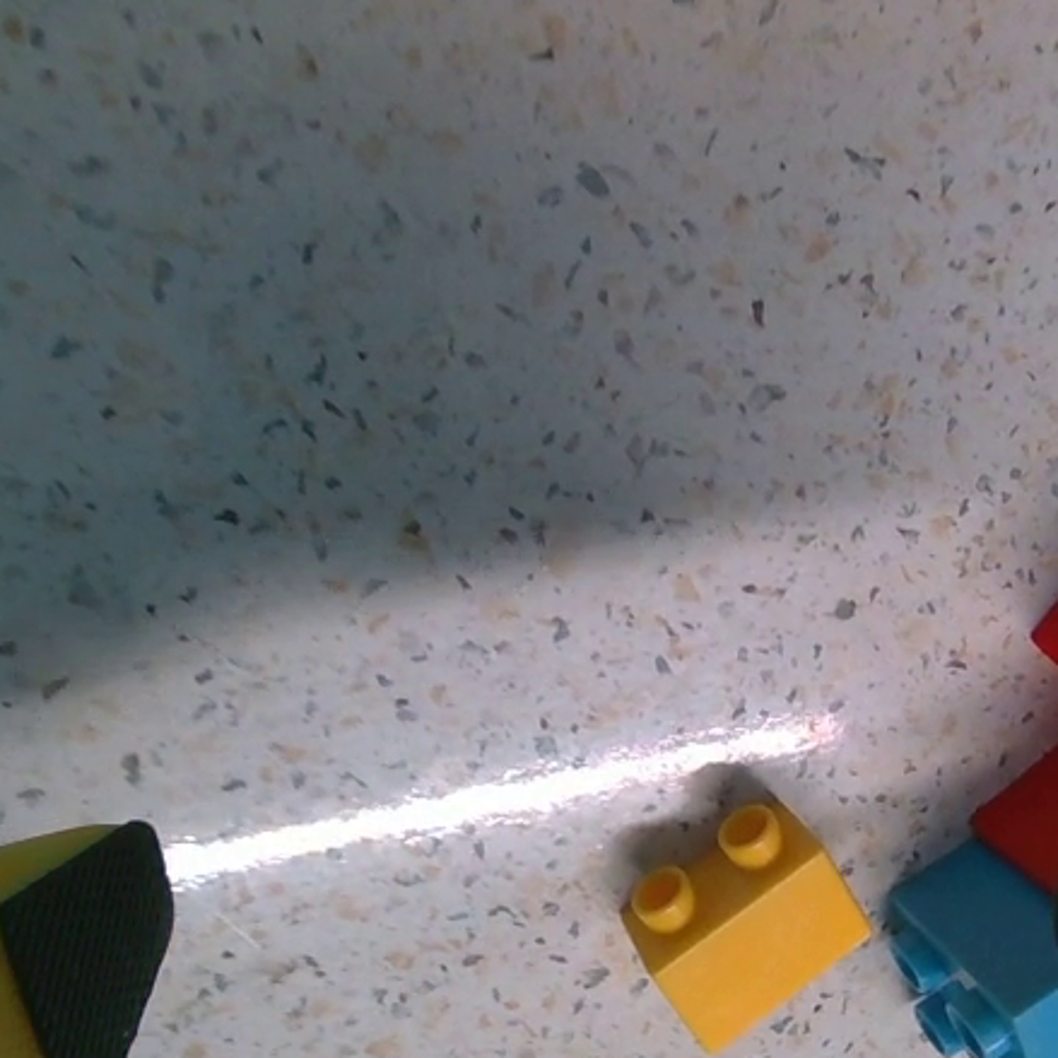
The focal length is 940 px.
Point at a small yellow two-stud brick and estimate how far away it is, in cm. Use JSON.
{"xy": [741, 926], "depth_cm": 13.6}
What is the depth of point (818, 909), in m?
0.139
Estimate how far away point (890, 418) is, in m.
0.142
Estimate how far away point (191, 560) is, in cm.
11.8
